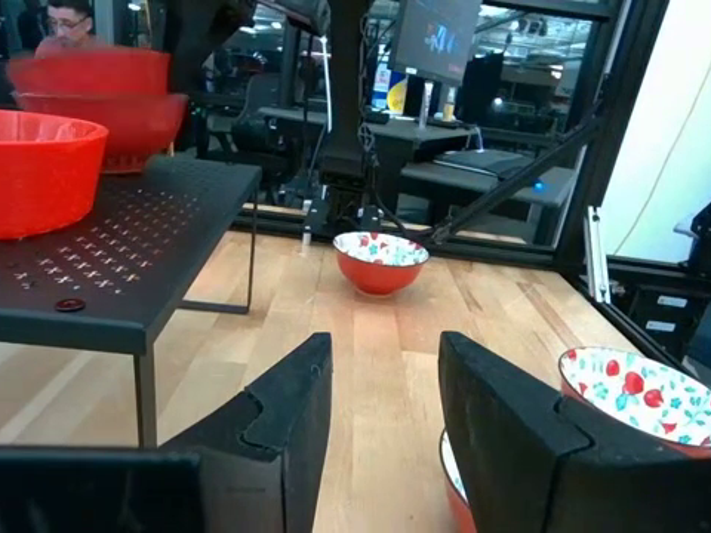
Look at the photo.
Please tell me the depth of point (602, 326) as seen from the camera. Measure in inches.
23.7 in
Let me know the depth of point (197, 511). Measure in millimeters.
35 mm
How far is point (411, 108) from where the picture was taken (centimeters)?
134.1 cm
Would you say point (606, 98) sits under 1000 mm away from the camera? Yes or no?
Yes
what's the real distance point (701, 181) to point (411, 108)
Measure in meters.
0.746 m
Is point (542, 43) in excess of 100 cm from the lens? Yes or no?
Yes
